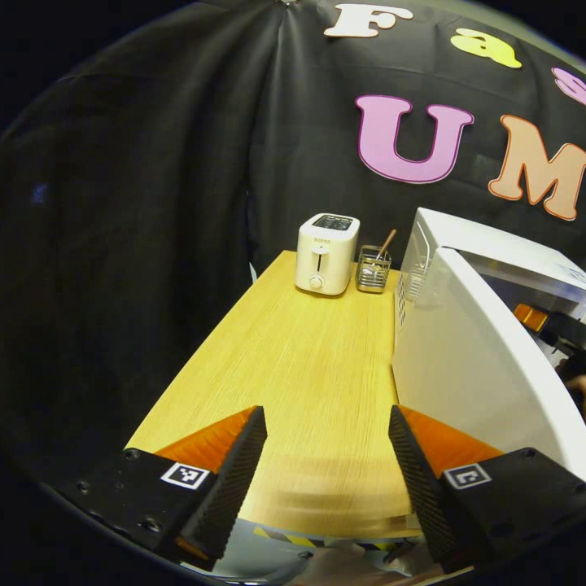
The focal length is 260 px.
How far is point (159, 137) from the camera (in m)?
0.34
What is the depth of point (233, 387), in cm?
35.2
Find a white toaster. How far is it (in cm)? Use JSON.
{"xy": [327, 234], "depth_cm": 53.5}
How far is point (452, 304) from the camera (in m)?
0.25
